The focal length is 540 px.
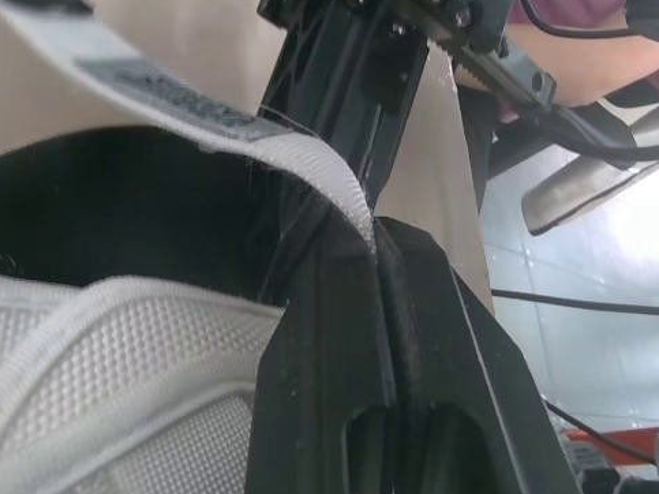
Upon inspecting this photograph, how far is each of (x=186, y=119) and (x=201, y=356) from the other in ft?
0.122

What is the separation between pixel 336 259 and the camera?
0.073 meters

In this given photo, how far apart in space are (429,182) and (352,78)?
0.134m

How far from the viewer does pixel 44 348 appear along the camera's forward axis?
78 mm

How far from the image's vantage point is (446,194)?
0.252 meters

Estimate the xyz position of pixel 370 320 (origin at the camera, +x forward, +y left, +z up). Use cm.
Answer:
(6.3, -0.5, -0.8)

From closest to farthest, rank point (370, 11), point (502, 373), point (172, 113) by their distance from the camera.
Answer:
point (502, 373) → point (172, 113) → point (370, 11)

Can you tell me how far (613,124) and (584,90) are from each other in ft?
0.565

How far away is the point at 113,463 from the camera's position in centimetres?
7.5

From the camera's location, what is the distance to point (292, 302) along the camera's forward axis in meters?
0.069

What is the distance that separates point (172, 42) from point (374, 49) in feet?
0.285

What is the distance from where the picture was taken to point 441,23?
0.385 ft

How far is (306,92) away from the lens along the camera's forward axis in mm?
118

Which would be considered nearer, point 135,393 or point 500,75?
point 135,393

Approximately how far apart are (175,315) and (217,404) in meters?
0.015

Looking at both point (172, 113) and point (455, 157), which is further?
point (455, 157)

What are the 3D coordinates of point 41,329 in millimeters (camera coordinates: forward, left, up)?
(79, 42, -12)

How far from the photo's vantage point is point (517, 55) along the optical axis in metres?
0.144

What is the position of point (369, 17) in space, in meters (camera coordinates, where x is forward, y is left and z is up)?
(0.117, -0.009, 0.051)

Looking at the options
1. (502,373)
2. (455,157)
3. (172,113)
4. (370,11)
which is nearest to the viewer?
(502,373)

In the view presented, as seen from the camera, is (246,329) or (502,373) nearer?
(502,373)

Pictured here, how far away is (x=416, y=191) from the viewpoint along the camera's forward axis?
0.238m

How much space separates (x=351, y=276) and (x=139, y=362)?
35mm
